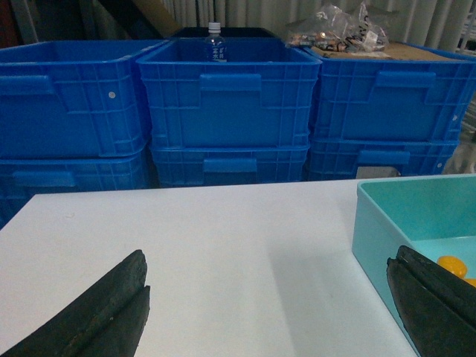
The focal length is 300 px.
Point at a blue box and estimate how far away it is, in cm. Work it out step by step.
Pixel: (255, 165)
Edge pixels: (157, 167), (302, 166)
Apparent size = sqrt((302 - 157)**2 + (167 - 166)**2) = 145 px
True size ~ 28.8 cm
Distance = focal length * true size / apparent size = 300 * 28.8 / 145 = 59.6 cm
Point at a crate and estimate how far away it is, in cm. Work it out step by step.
Pixel: (250, 100)
Edge pixels: (147, 93), (311, 93)
Apparent size = 311 - 147 = 164 px
True size ~ 28.6 cm
Distance = focal length * true size / apparent size = 300 * 28.6 / 164 = 52.3 cm
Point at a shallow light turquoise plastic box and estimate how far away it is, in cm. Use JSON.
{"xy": [424, 213], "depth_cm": 39.8}
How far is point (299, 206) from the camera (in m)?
0.499
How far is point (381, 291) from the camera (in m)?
0.339
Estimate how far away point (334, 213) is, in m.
0.484
